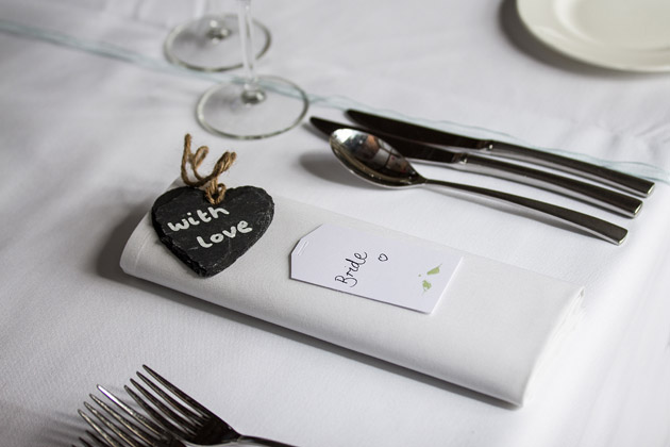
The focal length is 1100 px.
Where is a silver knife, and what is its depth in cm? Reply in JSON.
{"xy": [501, 170], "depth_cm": 61.7}
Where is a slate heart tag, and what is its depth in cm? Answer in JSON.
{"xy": [211, 226], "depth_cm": 56.9}
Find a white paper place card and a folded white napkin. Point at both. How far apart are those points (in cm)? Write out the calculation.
White paper place card: pixel (373, 266), depth ≈ 54.2 cm
Folded white napkin: pixel (431, 344), depth ≈ 51.5 cm
Gap in the image plane ≈ 4.4 cm
Depth gap = 54.2 - 51.5 = 2.7 cm
Straight-line distance = √(gap in the image plane² + depth gap²) = √(4.4² + 2.7²) = 5.2 cm
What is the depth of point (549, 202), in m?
0.605
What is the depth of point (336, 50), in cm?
72.8
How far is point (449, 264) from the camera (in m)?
0.540
